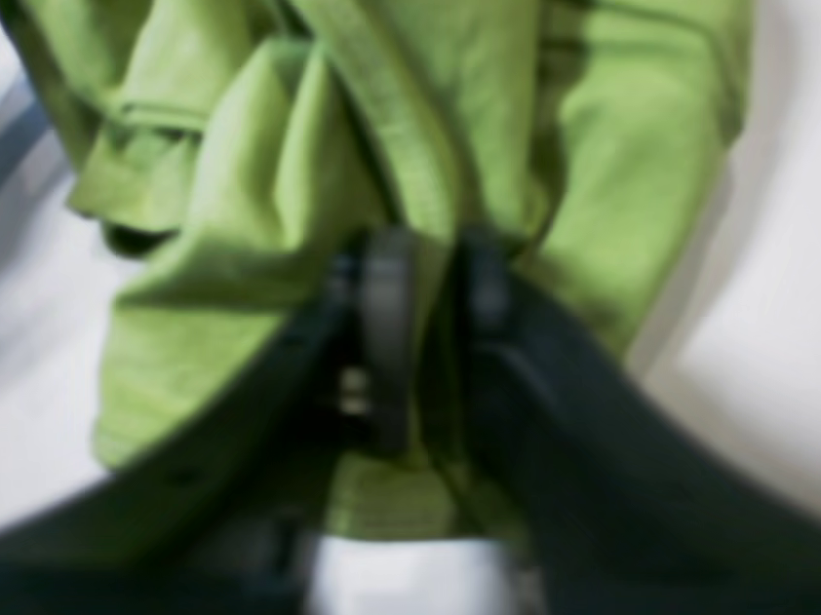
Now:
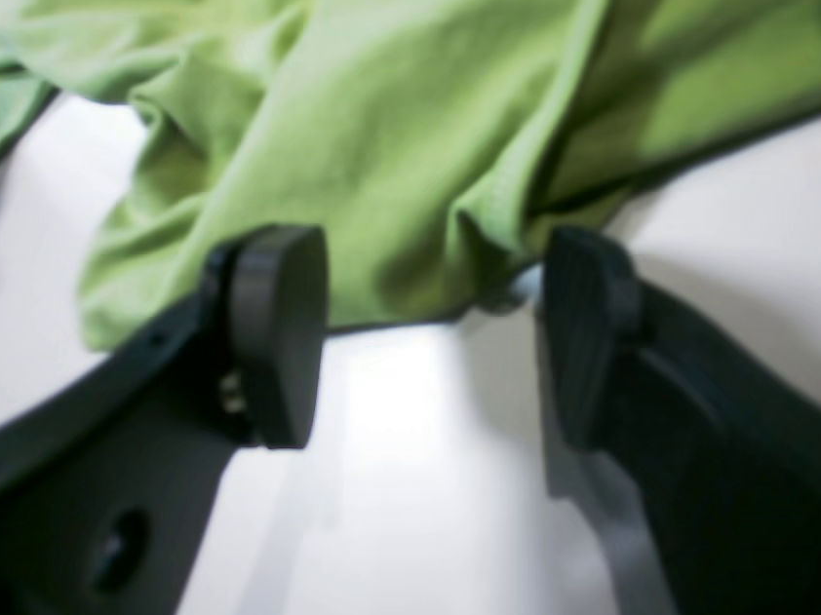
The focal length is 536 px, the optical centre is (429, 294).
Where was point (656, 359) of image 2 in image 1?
on the gripper
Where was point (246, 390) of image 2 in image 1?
on the gripper
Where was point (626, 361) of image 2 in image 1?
on the gripper
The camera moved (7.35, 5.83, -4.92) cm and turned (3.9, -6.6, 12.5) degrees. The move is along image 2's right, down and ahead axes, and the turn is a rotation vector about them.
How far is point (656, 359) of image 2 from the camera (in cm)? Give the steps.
In image 1: it moves with the camera, so can't triangulate
Depth ≈ 7.4 cm
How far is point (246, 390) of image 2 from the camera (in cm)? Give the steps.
In image 1: it moves with the camera, so can't triangulate
Depth ≈ 8.4 cm
